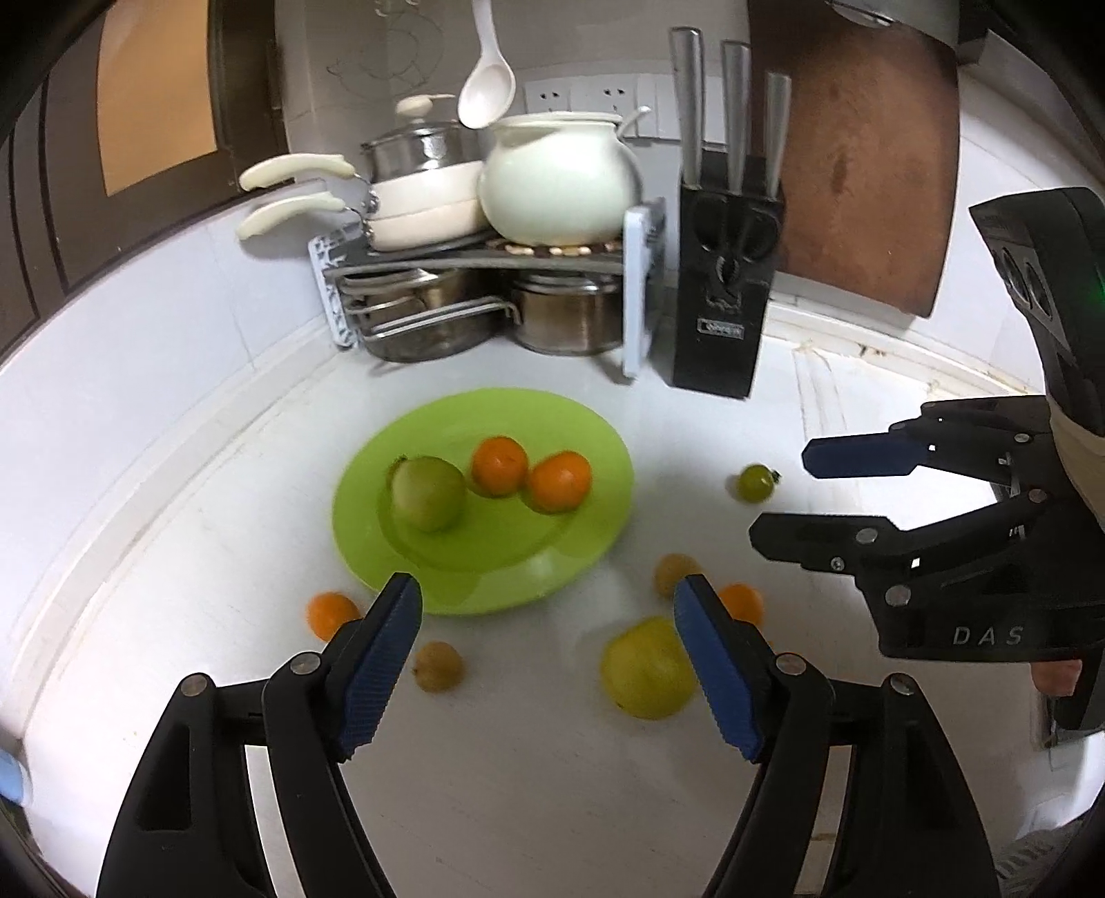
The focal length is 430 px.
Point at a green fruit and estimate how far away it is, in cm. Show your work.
Position in the image: (427, 488)
Edge pixels: (425, 457), (433, 531)
Size in pixels = √((433 − 425)² + (531 − 457)²) = 74 px
True size ≈ 4.8 cm
Depth = focal length × true size / size in pixels = 430 × 4.8 / 74 = 27.9 cm
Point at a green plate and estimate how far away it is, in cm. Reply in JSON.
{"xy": [504, 556], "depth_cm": 26.3}
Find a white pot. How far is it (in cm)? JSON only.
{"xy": [558, 182], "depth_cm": 29.4}
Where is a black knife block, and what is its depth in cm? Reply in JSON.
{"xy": [731, 235], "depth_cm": 27.4}
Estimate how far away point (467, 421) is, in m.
0.364
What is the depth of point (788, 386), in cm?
40.0
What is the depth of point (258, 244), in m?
0.364
